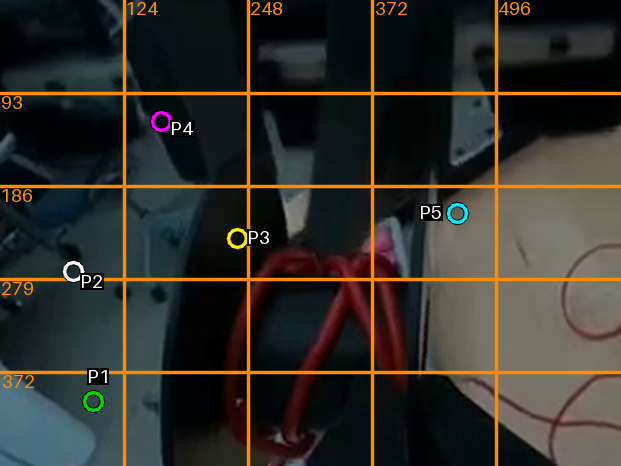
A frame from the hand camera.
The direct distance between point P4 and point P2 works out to four hundred twelve centimetres.
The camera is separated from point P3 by thirteen centimetres.
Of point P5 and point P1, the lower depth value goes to point P5.
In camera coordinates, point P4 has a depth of twenty centimetres.
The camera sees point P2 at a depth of four hundred ten centimetres.
